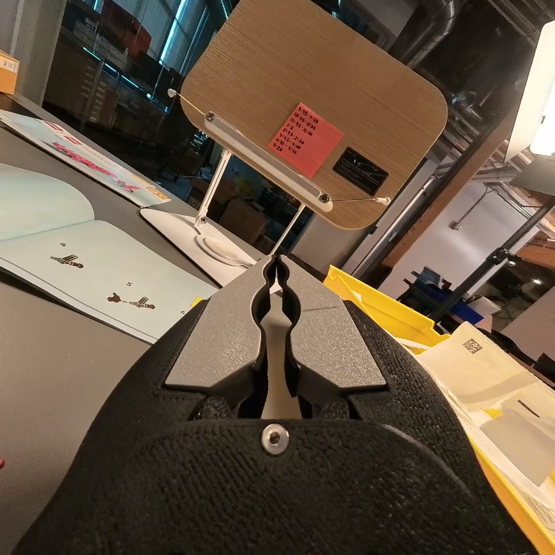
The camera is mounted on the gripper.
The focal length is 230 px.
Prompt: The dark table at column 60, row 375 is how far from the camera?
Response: 126 mm

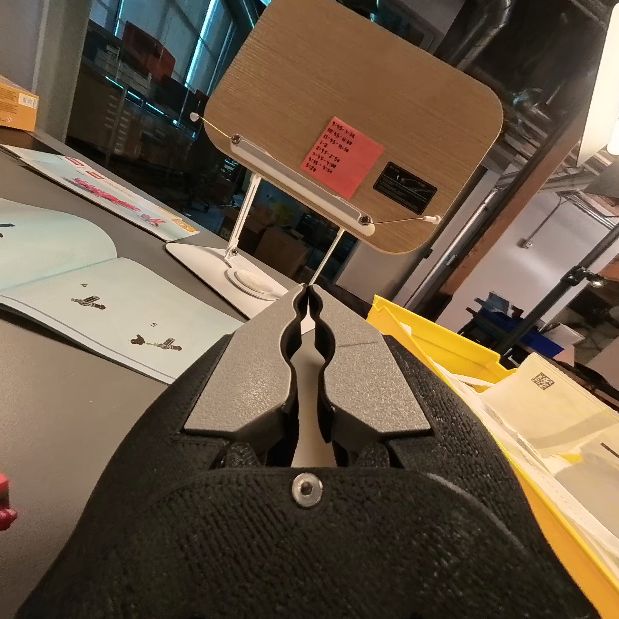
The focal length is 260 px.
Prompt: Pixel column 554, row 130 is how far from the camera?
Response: 2253 mm

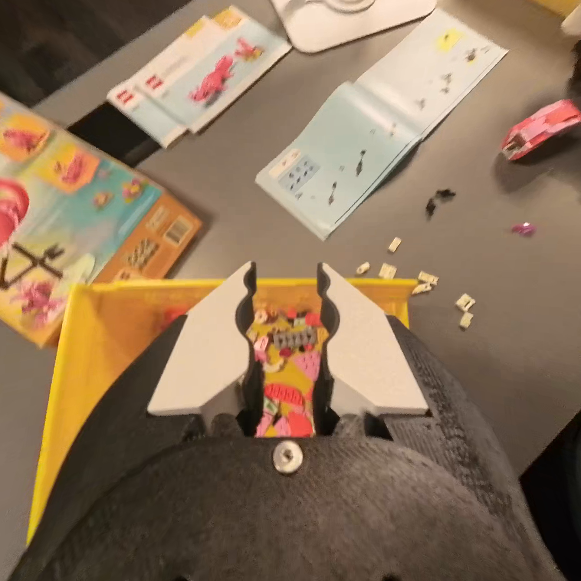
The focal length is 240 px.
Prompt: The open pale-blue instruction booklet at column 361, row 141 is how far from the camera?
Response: 313 mm

